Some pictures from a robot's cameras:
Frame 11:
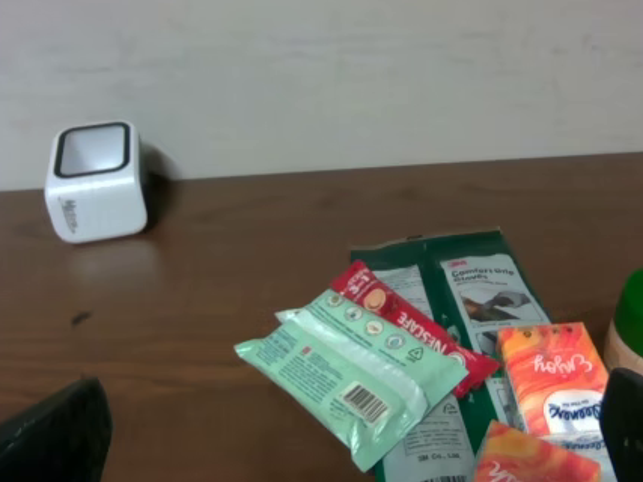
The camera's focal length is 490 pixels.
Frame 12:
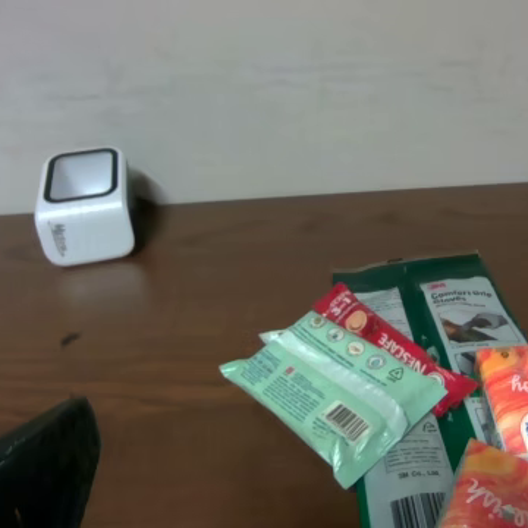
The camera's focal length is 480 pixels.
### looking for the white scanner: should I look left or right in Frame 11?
left

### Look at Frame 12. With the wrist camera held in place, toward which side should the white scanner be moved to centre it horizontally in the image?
right

